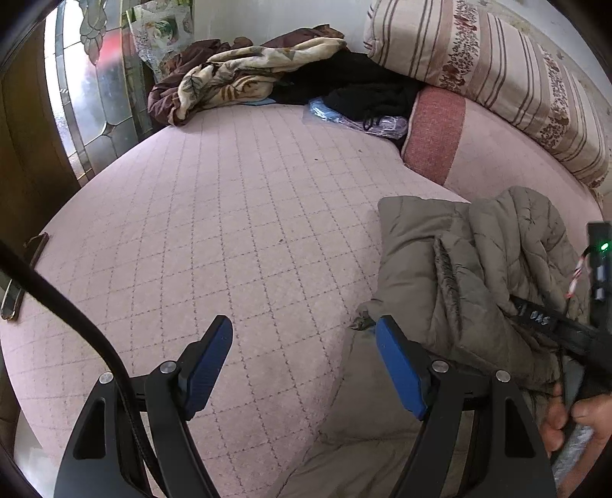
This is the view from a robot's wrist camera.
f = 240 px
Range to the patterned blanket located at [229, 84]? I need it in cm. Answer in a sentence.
The range from the camera to the patterned blanket located at [229, 84] is 43.3 cm.

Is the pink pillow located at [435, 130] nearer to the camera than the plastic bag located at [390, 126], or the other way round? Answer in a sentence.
When the plastic bag located at [390, 126] and the pink pillow located at [435, 130] are compared by distance to the camera, the closer is the pink pillow.

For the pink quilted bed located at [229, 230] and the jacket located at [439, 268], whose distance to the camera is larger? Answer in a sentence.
Of the pink quilted bed located at [229, 230] and the jacket located at [439, 268], the one sitting further away is the pink quilted bed.

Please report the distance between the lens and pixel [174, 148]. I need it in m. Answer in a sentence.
The distance between the lens and pixel [174, 148] is 0.362 m.

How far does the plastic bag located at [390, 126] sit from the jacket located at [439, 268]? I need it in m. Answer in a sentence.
The vector from the jacket located at [439, 268] to the plastic bag located at [390, 126] has a length of 0.419 m.

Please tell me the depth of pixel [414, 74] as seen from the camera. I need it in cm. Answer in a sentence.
The camera sees pixel [414, 74] at a depth of 38.5 cm.

